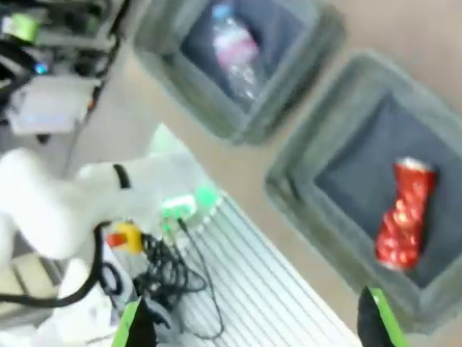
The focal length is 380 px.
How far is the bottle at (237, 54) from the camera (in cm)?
53.9
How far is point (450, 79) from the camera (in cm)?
38.3
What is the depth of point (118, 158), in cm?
228.7
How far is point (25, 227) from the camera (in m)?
0.560
